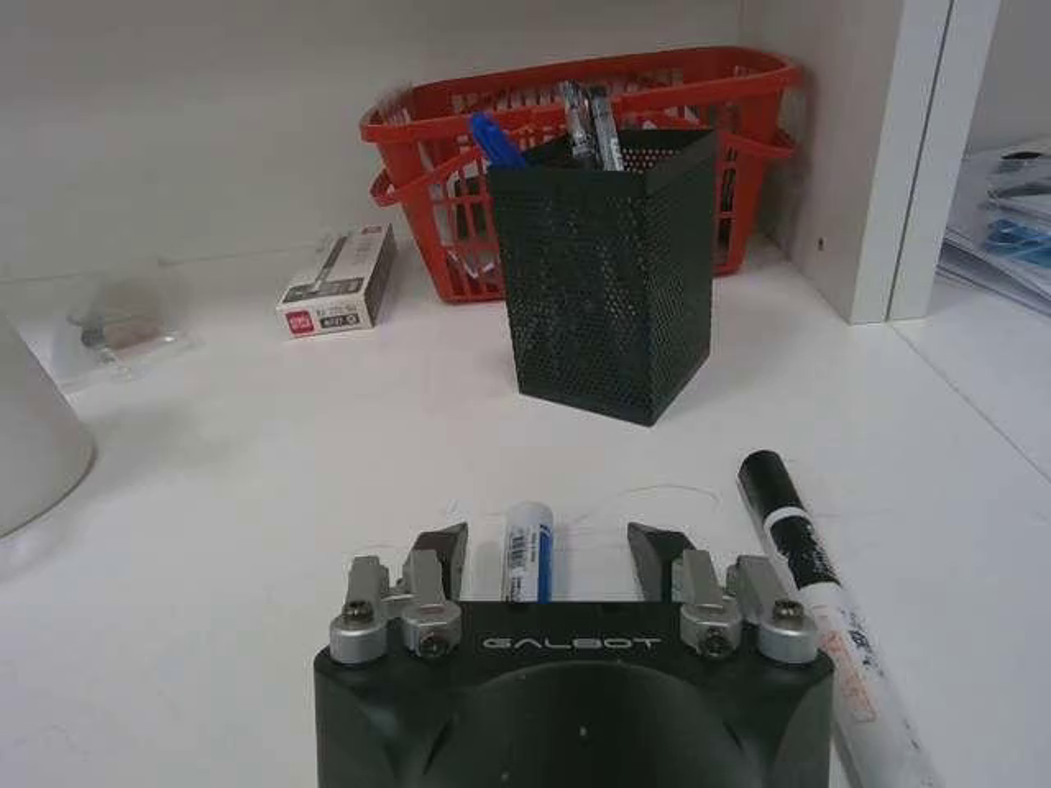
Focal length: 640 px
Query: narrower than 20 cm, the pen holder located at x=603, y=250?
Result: yes
